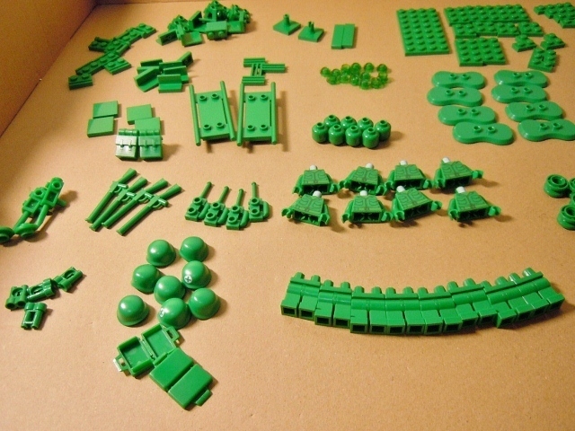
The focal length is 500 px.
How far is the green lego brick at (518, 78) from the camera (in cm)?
34.0
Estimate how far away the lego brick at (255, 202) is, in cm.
27.5
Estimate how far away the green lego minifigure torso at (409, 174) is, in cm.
28.2
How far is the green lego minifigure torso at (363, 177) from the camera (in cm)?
27.9
